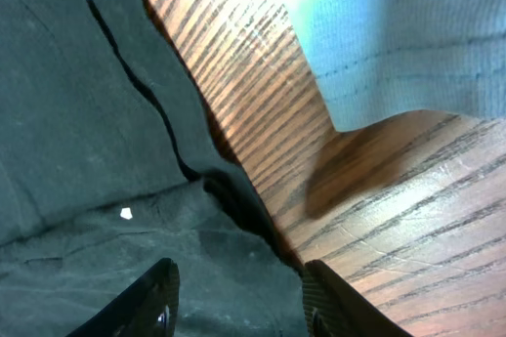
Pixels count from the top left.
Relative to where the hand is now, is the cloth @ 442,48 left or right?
Right.
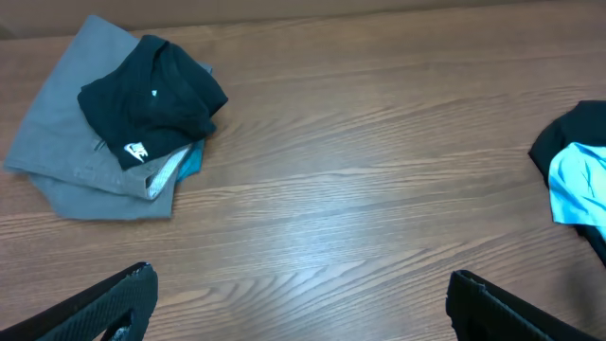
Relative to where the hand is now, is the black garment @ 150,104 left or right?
Left.
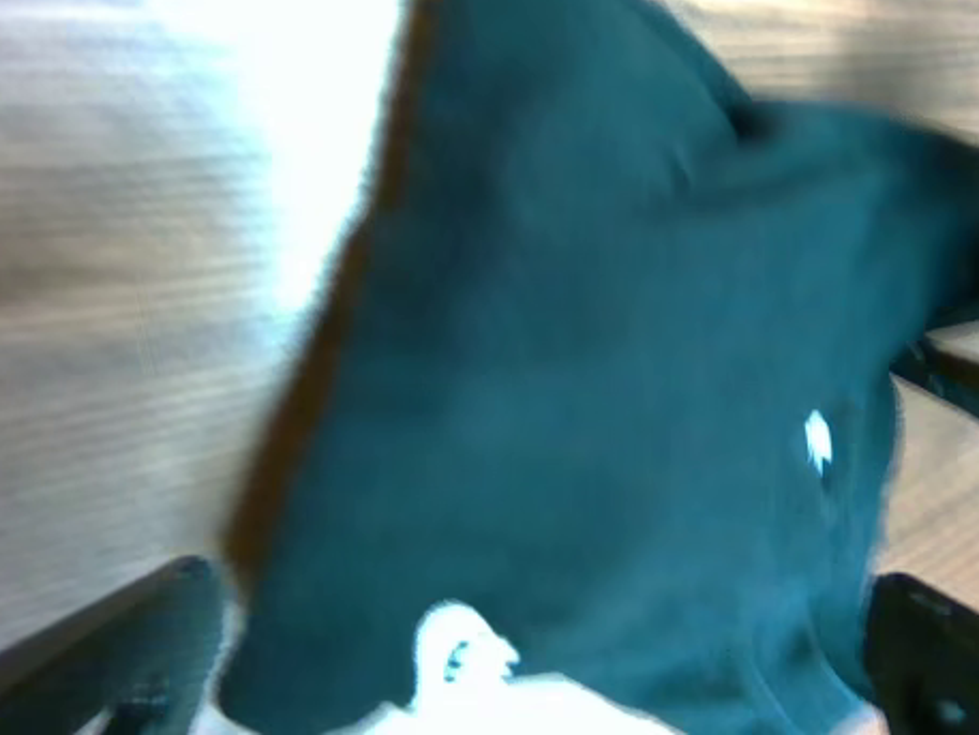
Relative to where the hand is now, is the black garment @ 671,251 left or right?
Right.
